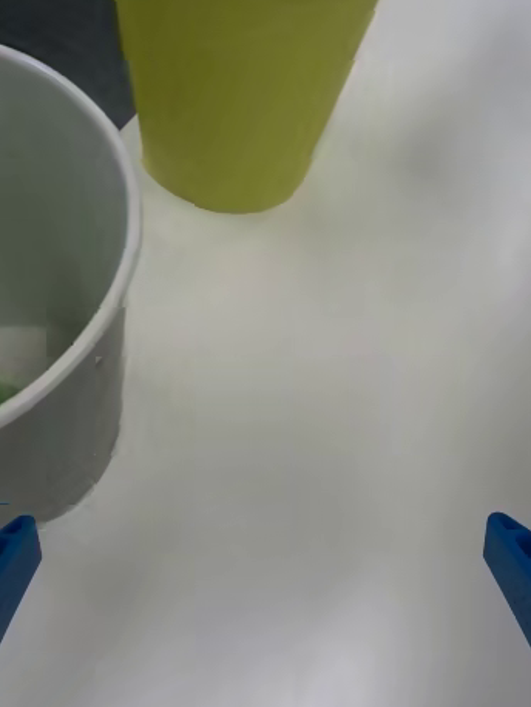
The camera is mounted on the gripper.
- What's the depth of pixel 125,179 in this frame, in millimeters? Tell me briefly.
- Pixel 125,179 has a depth from the camera of 251 mm.
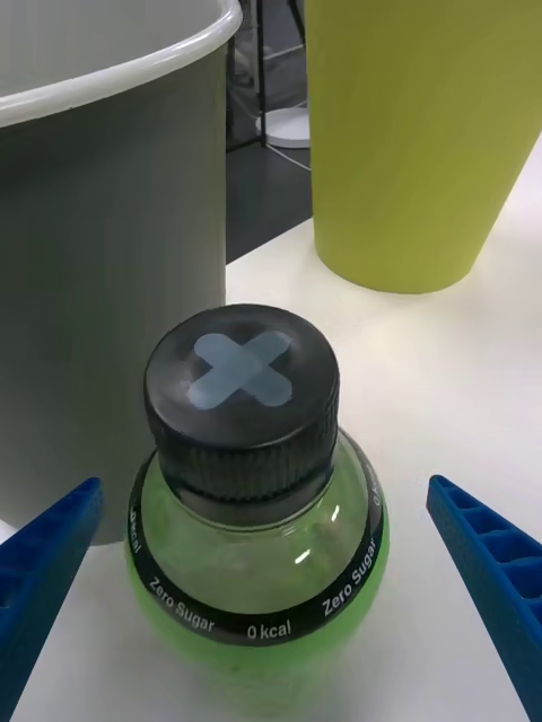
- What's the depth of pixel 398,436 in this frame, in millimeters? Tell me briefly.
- Pixel 398,436 has a depth from the camera of 298 mm.
